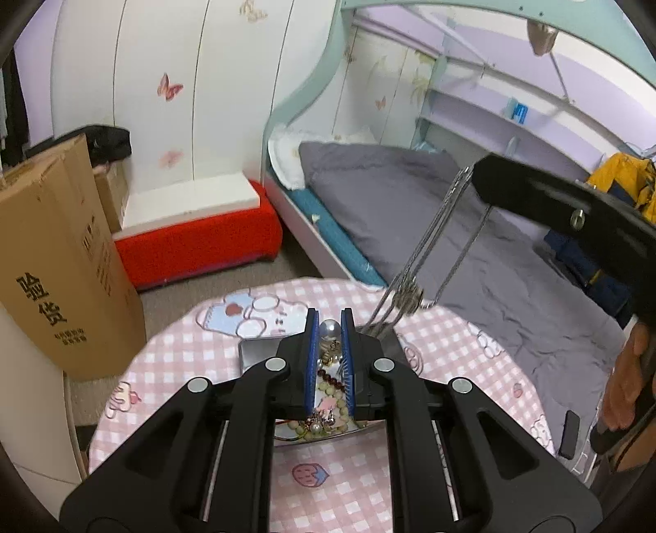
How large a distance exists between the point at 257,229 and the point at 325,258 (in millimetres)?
386

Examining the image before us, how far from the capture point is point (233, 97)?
0.955 metres

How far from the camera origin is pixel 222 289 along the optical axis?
1106 mm

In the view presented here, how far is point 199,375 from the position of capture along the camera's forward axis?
8.42 inches

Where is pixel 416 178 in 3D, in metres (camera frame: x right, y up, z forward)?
(0.439, 0.376, 1.203)

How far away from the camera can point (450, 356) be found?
285 millimetres

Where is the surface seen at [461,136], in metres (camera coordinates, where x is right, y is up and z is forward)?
(0.894, 0.796, 1.434)

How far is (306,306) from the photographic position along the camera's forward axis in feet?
0.992

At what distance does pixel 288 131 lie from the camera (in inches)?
47.04

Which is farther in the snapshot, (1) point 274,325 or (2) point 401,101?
(2) point 401,101

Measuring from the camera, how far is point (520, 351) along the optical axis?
21.59 inches

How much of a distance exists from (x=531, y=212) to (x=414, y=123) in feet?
6.183

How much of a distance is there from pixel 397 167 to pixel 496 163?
1.262 meters

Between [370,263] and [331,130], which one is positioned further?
[331,130]

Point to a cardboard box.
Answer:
(62, 263)

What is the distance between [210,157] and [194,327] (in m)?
1.099

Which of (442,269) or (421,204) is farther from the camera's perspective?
(421,204)

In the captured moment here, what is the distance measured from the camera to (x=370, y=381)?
7.3 centimetres
